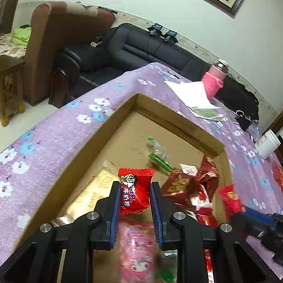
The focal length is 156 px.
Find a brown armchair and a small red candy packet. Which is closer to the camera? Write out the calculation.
Brown armchair: at (55, 50), depth ≈ 93.7 cm
Small red candy packet: at (135, 189), depth ≈ 11.5 cm
Depths: 11.5 < 93.7
Closer: small red candy packet
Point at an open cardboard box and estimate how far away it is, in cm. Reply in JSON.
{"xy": [96, 134], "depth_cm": 16.2}
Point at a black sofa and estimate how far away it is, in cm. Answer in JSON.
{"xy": [149, 52], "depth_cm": 128.8}
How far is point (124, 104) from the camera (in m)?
0.223
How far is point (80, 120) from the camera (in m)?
0.204
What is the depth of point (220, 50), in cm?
124.4
